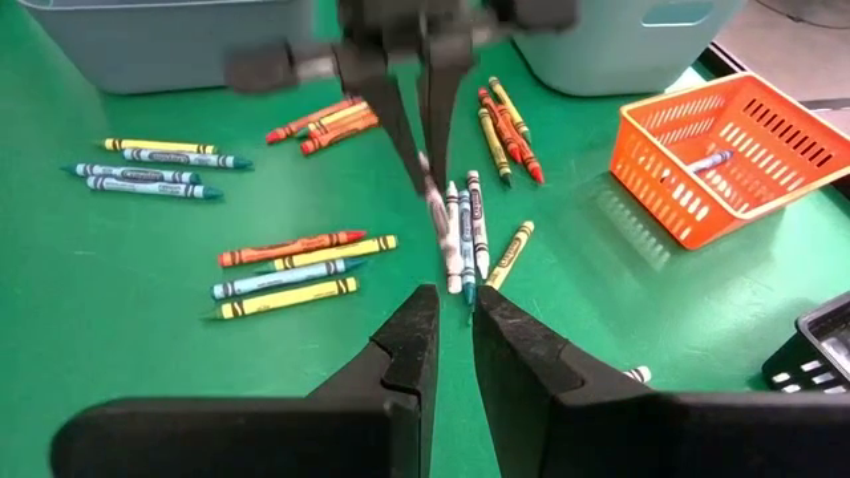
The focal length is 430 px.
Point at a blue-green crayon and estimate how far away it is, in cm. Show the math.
Position in the image: (323, 270)
Edge pixels: (211, 293), (366, 260)
Size in the image = √((366 - 211)² + (293 - 260)²) = 158 px
Actual size ≈ 9.3 cm
Depth = focal length · actual size / size in the image = 430 · 9.3 / 158 = 25.3 cm
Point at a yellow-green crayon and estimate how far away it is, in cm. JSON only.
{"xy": [385, 243], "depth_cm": 28.5}
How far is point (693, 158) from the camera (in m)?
0.372
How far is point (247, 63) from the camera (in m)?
0.209
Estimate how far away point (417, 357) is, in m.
0.069
